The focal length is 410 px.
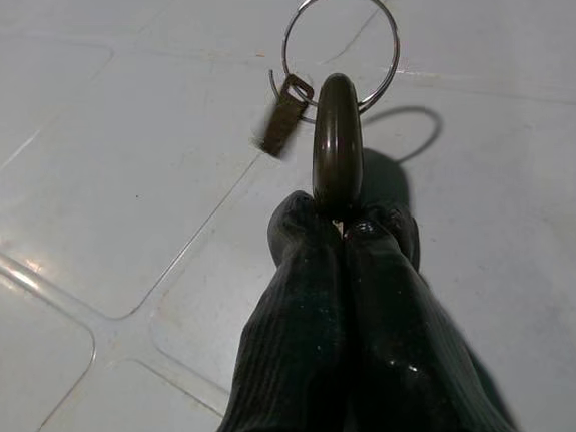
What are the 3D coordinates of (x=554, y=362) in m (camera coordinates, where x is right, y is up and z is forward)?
(0.056, -0.031, 0.085)

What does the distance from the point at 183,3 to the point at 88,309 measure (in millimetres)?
172

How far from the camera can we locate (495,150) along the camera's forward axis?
0.382 feet

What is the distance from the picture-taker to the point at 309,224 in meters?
0.09

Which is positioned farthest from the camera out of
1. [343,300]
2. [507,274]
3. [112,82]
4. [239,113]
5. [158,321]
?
[112,82]

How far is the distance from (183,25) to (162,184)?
10.4cm

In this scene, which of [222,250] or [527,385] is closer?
[527,385]

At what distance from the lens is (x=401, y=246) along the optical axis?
0.314ft

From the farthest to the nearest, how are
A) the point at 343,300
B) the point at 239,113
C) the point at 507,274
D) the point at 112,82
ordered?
the point at 112,82
the point at 239,113
the point at 507,274
the point at 343,300

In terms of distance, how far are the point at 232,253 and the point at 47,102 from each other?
0.16 m

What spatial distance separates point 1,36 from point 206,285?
0.28 meters

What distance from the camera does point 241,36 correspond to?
187mm

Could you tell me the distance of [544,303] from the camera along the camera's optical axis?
91 millimetres

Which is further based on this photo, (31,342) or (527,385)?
(31,342)

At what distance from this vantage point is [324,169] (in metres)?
0.10

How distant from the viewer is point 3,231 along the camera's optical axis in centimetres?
17.3

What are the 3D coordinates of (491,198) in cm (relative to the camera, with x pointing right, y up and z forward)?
(5.5, 0.5, 10.9)

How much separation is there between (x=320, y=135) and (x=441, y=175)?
1.68 inches

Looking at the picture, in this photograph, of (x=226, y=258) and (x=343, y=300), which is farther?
(x=226, y=258)

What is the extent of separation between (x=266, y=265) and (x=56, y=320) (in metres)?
0.08

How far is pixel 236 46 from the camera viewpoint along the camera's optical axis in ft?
0.60

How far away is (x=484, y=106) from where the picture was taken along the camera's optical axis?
0.413 feet

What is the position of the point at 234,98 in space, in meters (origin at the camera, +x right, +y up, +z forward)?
(-0.022, 0.047, 0.164)
